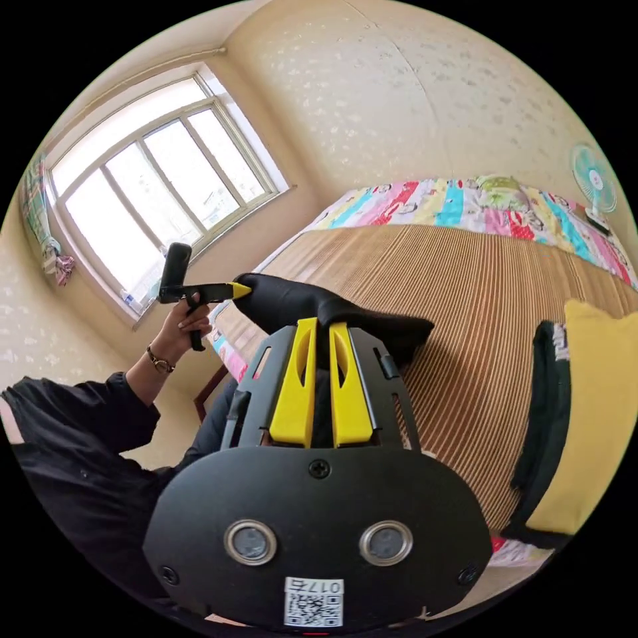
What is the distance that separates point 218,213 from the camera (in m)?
1.328

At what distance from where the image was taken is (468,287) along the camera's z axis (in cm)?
38.7

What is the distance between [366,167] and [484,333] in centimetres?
156.5

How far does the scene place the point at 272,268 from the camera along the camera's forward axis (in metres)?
0.996

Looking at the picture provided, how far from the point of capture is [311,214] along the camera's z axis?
1.664 metres

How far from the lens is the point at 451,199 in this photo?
0.688m

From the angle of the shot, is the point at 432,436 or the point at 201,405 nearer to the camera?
the point at 432,436

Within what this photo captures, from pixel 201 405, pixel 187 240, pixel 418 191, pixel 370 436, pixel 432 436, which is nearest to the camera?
pixel 370 436

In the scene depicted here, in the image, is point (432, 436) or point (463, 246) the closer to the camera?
point (432, 436)

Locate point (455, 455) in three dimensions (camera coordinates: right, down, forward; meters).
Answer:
(0.216, 0.206, 0.202)

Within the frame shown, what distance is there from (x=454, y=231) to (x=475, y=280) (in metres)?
0.291

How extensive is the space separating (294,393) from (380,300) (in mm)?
481

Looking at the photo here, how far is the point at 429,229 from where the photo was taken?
60.7 cm

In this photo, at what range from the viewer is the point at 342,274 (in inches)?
26.30

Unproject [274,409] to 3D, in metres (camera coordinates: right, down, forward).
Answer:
(-0.017, 0.033, 0.067)

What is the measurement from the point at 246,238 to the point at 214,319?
2.719 feet

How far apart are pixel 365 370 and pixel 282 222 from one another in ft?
5.797

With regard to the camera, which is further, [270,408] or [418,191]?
[418,191]

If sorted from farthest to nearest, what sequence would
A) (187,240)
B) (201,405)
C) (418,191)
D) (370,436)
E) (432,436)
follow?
1. (201,405)
2. (187,240)
3. (418,191)
4. (432,436)
5. (370,436)

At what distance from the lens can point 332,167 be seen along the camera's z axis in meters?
1.314

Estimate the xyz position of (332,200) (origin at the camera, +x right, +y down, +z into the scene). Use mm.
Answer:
(134, -1268, 1626)

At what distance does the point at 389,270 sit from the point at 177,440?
5.437ft

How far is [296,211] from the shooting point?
1.573 metres
